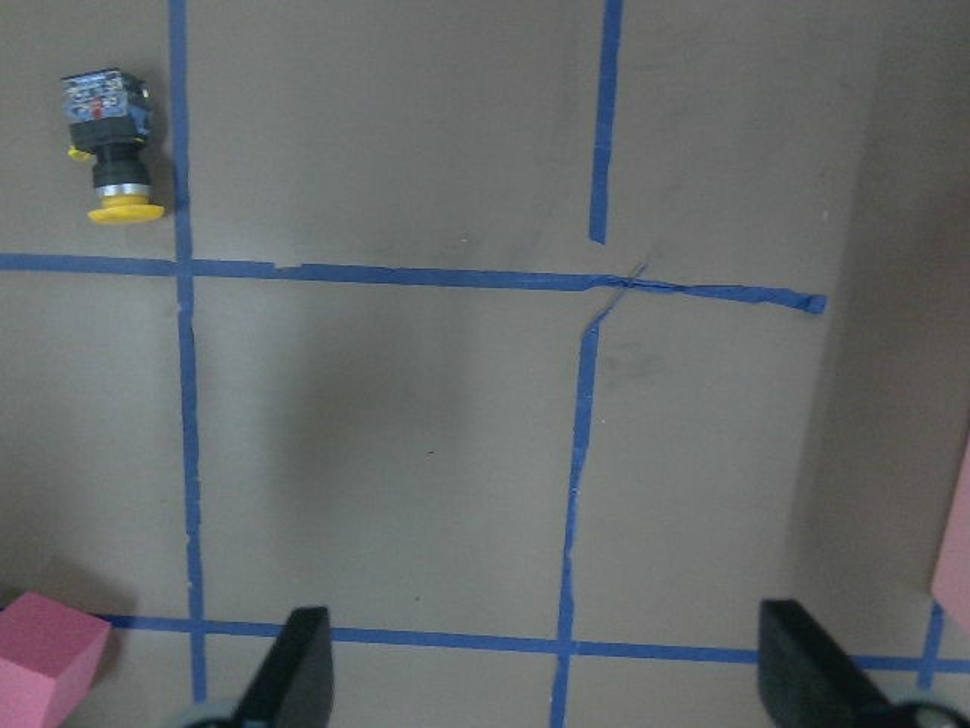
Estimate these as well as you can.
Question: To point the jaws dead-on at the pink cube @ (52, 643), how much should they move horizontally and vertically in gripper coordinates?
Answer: It's 28.0 centimeters left and 13.9 centimeters down.

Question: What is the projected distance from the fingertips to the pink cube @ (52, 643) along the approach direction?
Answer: Something like 25.1 centimeters.

